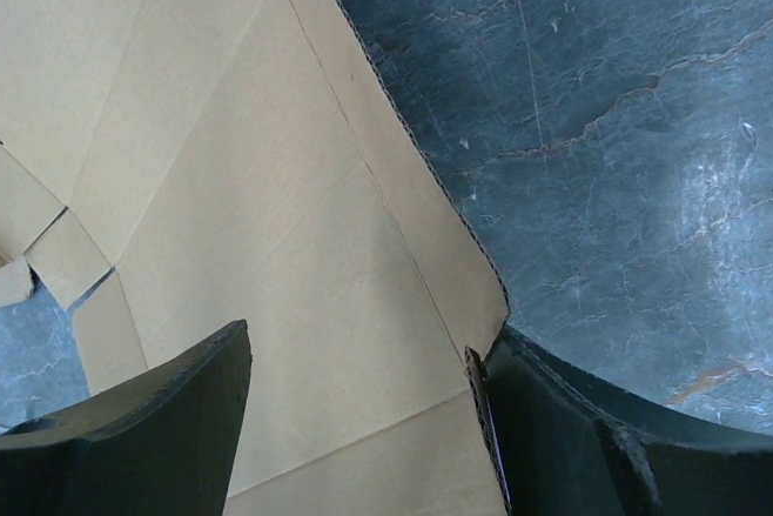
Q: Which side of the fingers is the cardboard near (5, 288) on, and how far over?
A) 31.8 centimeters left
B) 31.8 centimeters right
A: A
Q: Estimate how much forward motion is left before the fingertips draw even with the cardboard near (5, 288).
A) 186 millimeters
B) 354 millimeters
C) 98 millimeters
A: A
